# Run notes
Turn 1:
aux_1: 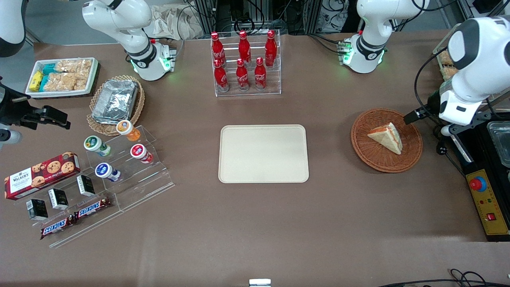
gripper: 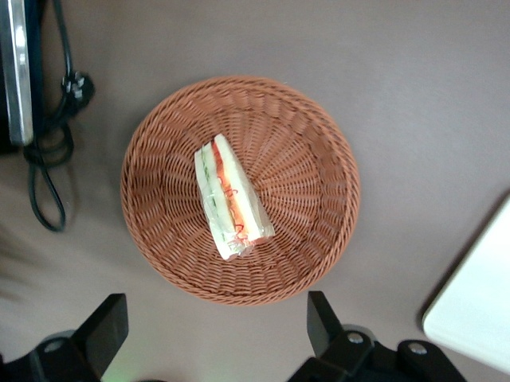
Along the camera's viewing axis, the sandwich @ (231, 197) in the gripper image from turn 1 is 335 mm out.
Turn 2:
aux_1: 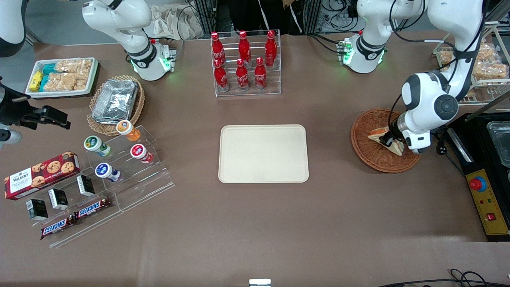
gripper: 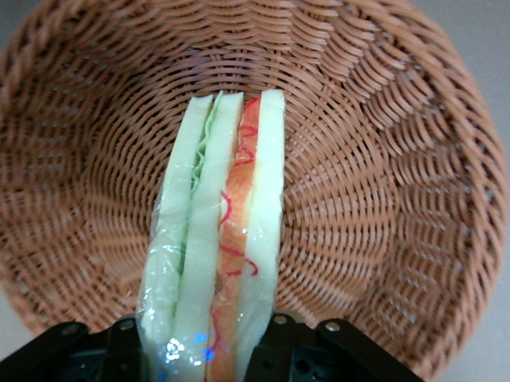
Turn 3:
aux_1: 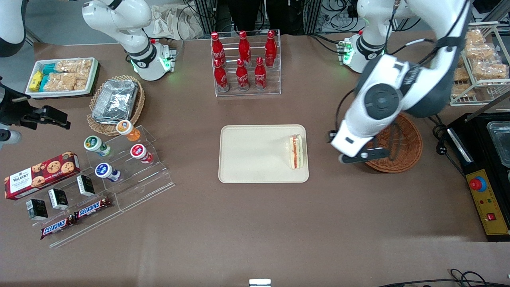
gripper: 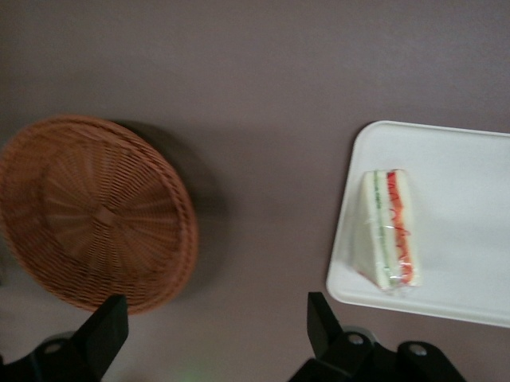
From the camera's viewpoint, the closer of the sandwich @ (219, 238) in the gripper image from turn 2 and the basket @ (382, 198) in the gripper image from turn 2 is the sandwich.
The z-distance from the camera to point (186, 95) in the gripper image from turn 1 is 349 mm.
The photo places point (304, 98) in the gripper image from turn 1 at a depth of 343 mm.
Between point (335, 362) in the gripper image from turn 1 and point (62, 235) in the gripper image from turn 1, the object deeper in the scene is point (62, 235) in the gripper image from turn 1.
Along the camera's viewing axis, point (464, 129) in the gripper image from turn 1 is 396 mm out.
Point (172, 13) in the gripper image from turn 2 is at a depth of 157 mm.
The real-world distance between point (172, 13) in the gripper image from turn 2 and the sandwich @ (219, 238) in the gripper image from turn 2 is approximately 122 mm.
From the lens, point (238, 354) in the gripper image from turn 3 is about 527 mm away.
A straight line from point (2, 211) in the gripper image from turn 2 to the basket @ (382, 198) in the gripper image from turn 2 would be 232 mm long.
